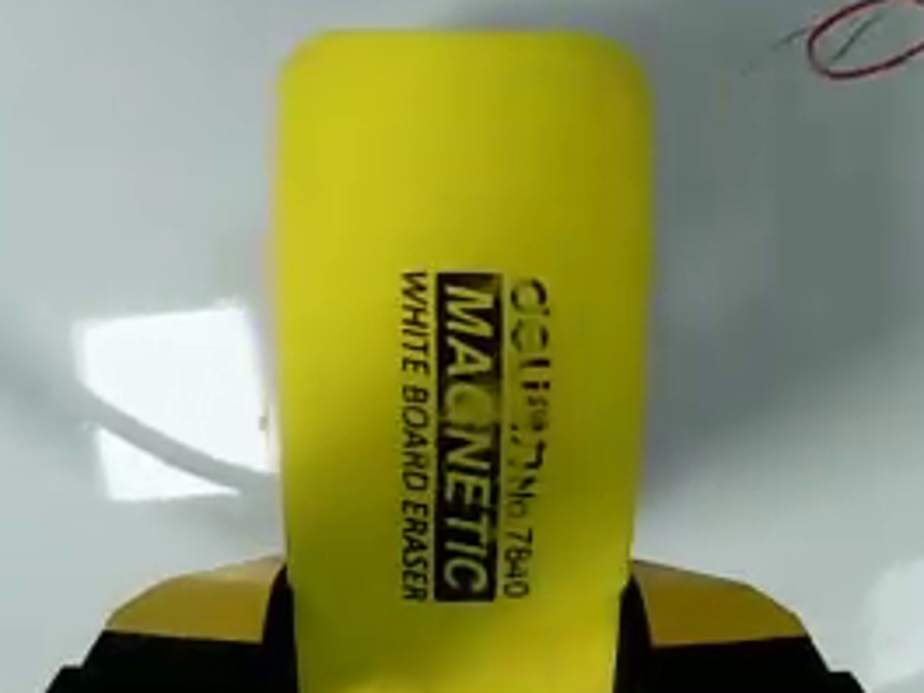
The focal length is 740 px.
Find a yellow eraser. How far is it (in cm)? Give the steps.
Pixel: (463, 201)
Edges: (281, 399), (642, 399)
Size in pixels = 642 - 281 = 361 px
True size ~ 4.3 cm
Depth = focal length * true size / size in pixels = 740 * 4.3 / 361 = 8.8 cm
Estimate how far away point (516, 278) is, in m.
0.086
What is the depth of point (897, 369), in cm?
15.4
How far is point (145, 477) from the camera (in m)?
0.156
